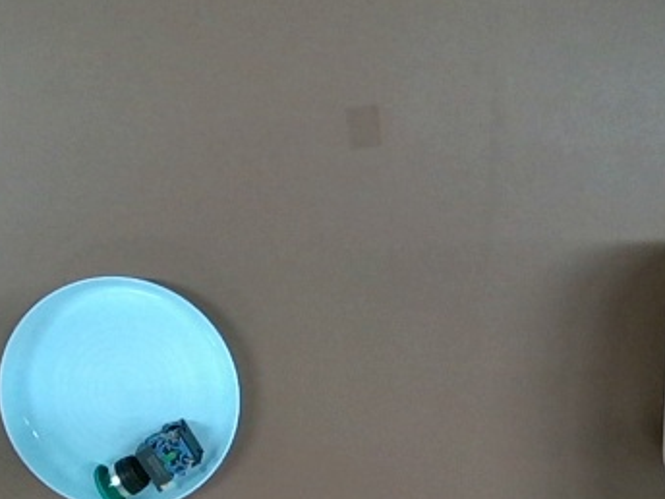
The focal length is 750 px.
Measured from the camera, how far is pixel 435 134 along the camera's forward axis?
22.09 inches

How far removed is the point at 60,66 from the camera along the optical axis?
1.825 ft

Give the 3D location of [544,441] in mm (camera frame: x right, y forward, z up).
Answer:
(165, 575, -150)

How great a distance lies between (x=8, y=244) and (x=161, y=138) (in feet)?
0.468

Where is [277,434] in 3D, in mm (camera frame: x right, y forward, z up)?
(-43, 573, -145)

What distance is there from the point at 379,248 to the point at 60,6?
0.948ft

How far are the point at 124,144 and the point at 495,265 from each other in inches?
11.40

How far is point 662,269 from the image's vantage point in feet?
1.863

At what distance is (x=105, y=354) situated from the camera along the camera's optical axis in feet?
1.850

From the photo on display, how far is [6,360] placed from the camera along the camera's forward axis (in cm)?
54.6

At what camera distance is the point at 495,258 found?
567 millimetres

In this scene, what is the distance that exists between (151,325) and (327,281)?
138 mm

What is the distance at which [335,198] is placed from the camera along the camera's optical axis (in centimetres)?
56.3

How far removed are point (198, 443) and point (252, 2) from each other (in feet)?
1.068

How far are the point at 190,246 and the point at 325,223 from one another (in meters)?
0.103

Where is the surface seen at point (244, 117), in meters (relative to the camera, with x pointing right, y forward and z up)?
(-0.065, 0.559, 0.095)

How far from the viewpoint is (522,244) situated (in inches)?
22.29

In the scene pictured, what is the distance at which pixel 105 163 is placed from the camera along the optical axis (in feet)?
1.837
